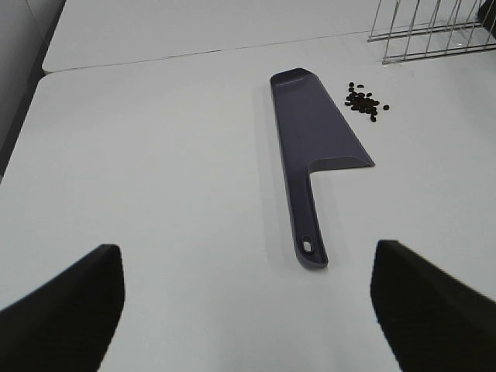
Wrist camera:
- Is the gripper to the left of the grey-purple dustpan near (x=310, y=148) in the image?
- yes
- Estimate how far from the lens the grey-purple dustpan near (x=310, y=148) is.
- roughly 50.4 cm
